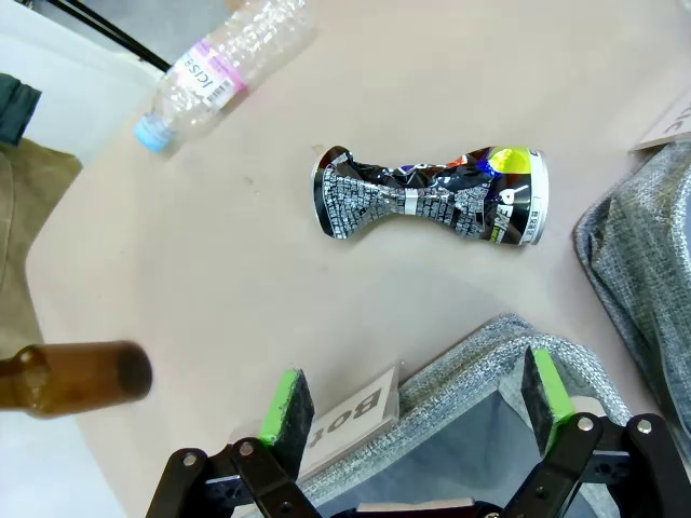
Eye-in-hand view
### Identify the one closer to the camera: the point at (98, 406) or the point at (675, 376).
(1) the point at (675, 376)
(2) the point at (98, 406)
1

### Distance of the point at (296, 264) from the lens?
(1) 26.9 centimeters
(2) 57.1 centimeters
1

### How much is the distance from the point at (408, 82) to the point at (675, 376)?
(1) 17.6 centimeters
(2) 36.7 centimeters
(3) 25.4 centimeters
(4) 12.2 centimeters
3

### Estimate how far from the lens the point at (91, 395) is.
(1) 48.4 centimeters
(2) 201.3 centimeters
(3) 23.7 centimeters
(4) 98.6 centimeters
3

### the point at (592, 395) further than 5.7 centimeters from cam
(1) Yes
(2) No
1

### what is distance of the point at (502, 209) to the camera
(1) 18.5 centimeters
(2) 30.8 centimeters
1

